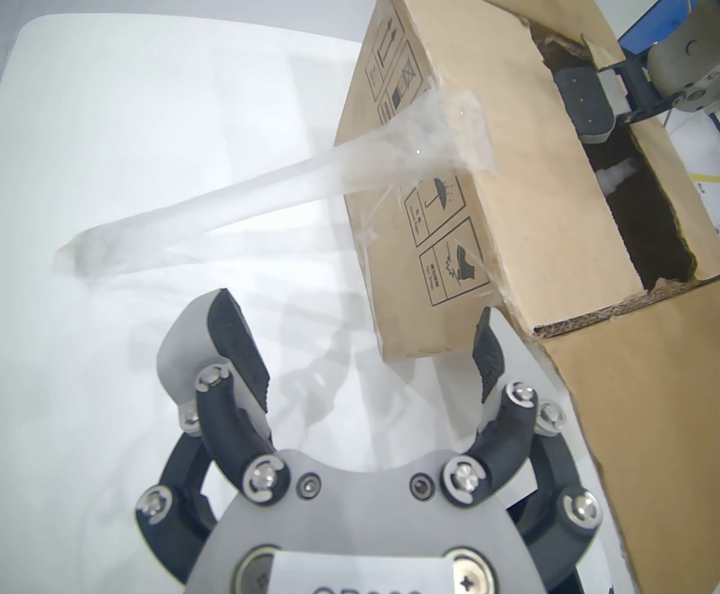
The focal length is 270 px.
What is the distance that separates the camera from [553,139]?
156 mm

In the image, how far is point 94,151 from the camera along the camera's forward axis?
0.217 metres

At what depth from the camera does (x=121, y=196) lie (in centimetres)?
21.6

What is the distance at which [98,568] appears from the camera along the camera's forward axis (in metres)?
0.151

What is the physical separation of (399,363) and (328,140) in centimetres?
25.3

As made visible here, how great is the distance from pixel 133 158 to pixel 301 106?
178mm

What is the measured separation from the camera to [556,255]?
129 mm

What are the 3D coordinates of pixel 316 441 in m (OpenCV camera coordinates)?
(-0.040, 0.117, 0.215)

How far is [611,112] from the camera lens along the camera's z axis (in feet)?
0.557

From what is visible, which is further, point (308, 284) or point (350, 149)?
point (308, 284)

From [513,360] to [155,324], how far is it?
24.0cm

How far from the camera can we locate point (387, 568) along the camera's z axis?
4.5cm

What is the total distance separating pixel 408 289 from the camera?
0.194 meters

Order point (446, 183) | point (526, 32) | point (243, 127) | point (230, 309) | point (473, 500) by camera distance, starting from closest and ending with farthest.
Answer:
point (473, 500), point (230, 309), point (446, 183), point (526, 32), point (243, 127)

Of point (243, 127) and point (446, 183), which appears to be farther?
point (243, 127)

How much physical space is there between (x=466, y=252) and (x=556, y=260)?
4.3 centimetres

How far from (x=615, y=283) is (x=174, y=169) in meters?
0.341

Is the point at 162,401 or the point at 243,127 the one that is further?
the point at 243,127

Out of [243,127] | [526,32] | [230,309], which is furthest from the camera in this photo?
[243,127]

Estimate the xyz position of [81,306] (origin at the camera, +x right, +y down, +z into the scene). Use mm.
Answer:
(-212, 7, 187)

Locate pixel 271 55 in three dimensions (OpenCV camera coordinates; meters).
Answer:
(-0.113, -0.288, 0.304)

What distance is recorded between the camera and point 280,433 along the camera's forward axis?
0.208m

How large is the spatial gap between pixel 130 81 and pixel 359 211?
0.861 ft
